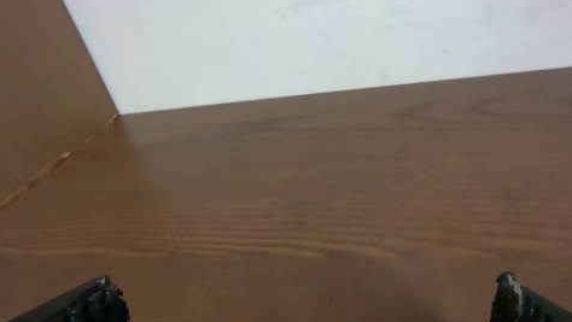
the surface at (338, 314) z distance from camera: 27 cm
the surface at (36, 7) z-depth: 60 cm
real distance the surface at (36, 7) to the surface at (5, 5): 5 cm
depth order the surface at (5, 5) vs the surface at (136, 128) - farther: the surface at (136, 128)
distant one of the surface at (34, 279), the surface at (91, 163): the surface at (91, 163)
